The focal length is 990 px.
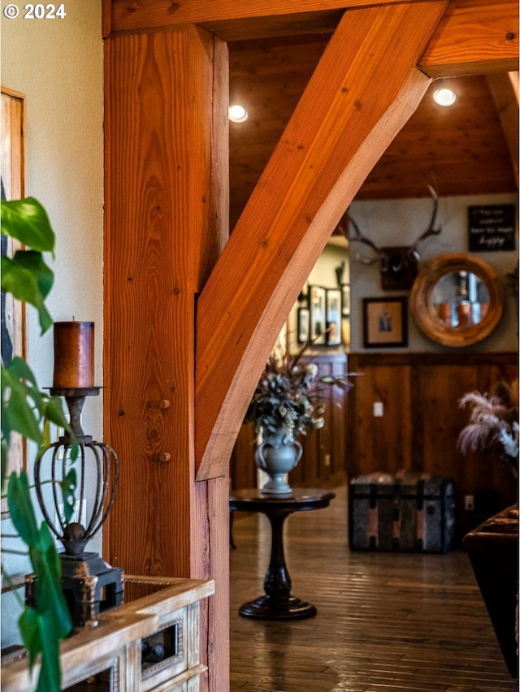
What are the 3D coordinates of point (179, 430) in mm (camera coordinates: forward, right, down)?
(2969, -244, 256)

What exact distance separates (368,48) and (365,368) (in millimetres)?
5361

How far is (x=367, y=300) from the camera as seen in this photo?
8055 mm

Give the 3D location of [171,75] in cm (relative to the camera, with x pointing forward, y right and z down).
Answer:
(303, -27, -83)

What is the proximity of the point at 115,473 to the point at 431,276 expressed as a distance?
566 centimetres

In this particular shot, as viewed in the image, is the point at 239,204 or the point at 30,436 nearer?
the point at 30,436

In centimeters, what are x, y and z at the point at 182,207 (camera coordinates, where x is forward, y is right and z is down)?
(299, -24, -42)

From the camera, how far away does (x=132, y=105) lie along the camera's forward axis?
306 cm

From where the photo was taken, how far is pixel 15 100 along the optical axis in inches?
105

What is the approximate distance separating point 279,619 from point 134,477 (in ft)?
8.69

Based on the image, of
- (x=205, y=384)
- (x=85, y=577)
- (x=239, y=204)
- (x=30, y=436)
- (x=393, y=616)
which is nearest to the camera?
(x=30, y=436)

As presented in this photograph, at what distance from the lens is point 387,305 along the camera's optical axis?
7.99 meters

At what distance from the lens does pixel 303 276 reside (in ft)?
9.77

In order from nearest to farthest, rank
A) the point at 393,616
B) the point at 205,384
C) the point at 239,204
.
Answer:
the point at 205,384, the point at 393,616, the point at 239,204

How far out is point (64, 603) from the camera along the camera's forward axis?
1761mm

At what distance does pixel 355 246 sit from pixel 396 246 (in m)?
0.35

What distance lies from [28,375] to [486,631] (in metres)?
3.99

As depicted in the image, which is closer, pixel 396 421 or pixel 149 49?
pixel 149 49

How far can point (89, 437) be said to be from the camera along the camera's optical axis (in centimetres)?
240

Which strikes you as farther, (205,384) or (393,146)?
(393,146)

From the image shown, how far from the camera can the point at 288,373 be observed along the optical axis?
5680 mm

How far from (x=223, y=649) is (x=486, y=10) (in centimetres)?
208

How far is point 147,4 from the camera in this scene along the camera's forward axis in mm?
3049
